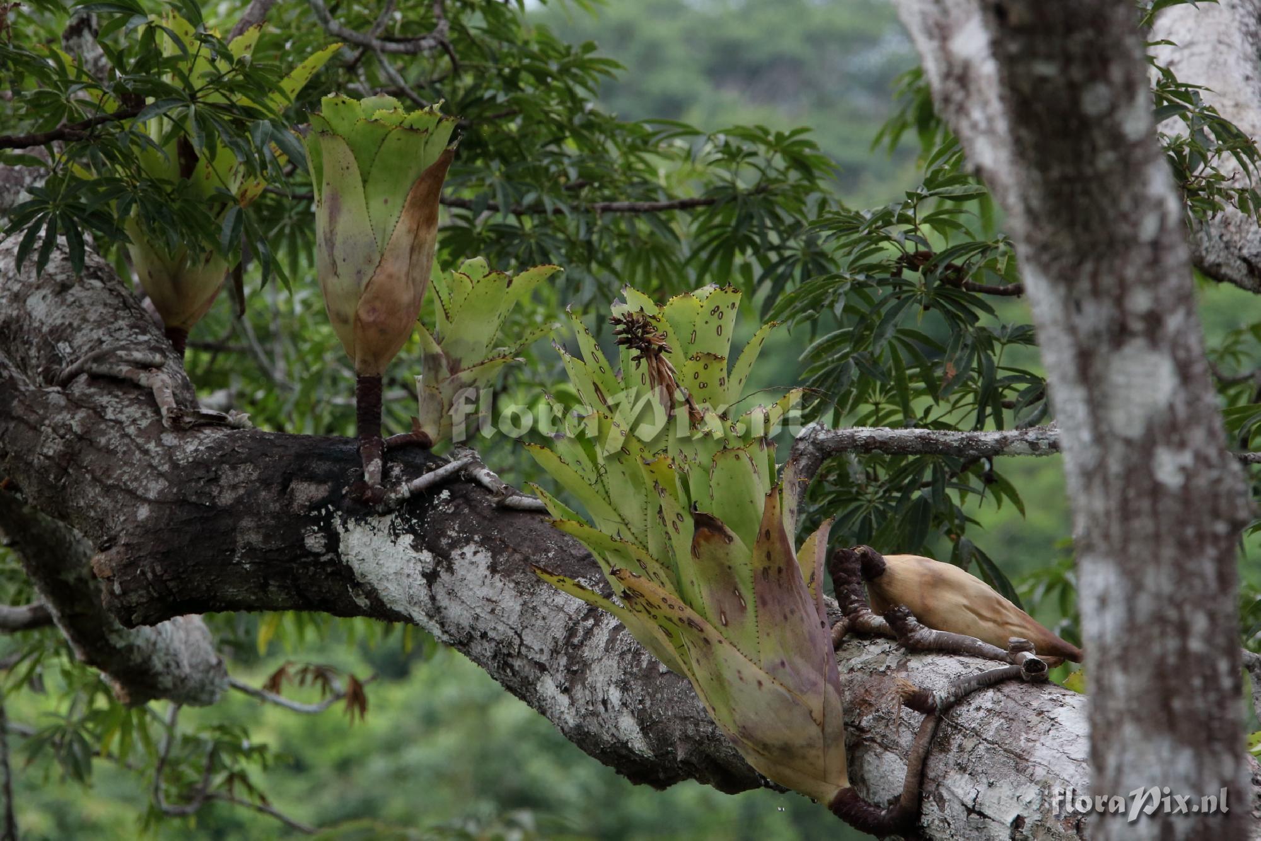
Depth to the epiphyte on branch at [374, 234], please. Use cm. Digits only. 164.9
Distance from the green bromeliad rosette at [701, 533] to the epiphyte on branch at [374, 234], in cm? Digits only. 54.6
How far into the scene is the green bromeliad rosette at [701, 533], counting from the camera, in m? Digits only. 1.326
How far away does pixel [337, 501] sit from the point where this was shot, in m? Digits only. 1.730
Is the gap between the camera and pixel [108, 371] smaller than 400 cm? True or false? true
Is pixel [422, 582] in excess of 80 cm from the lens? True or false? true
